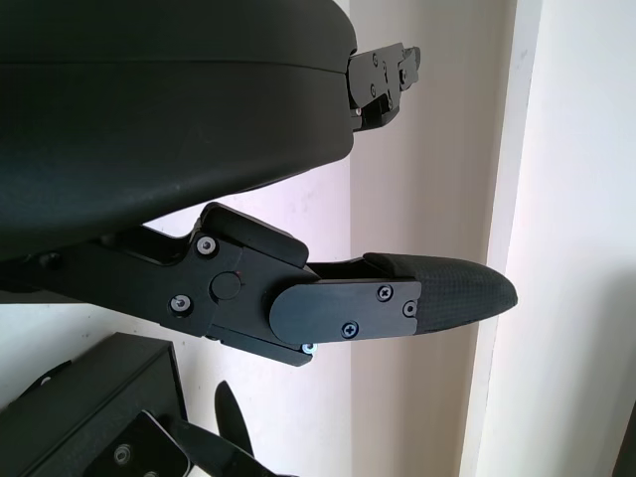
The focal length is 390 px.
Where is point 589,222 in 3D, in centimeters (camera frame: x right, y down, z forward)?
(27.7, -1.3, 39.2)

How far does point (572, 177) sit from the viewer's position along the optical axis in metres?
0.380

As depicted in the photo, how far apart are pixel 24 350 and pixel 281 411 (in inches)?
8.87

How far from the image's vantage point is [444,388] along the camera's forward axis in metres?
0.447

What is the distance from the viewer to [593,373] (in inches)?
17.46

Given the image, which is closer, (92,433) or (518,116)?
(92,433)

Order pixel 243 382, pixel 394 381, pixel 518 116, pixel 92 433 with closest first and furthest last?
pixel 92 433 < pixel 243 382 < pixel 518 116 < pixel 394 381

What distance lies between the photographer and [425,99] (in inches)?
15.52

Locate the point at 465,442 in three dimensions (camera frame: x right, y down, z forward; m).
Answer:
(0.167, 0.234, 0.434)

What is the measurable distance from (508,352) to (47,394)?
0.442 meters

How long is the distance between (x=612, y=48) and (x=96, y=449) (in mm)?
468

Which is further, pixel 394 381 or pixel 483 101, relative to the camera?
pixel 394 381

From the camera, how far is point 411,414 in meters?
0.481

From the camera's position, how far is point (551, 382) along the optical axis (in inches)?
17.66

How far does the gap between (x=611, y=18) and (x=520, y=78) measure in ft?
0.333

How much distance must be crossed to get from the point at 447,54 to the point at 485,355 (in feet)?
1.000

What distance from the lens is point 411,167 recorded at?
0.418 m

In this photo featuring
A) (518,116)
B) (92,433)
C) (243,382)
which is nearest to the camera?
(92,433)

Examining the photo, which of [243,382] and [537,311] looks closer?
[243,382]

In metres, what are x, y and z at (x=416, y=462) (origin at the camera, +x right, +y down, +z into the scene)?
(0.128, 0.293, 0.496)

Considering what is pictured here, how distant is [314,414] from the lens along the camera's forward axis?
0.385 metres

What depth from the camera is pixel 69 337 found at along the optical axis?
0.148m

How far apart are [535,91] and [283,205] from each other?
0.259m
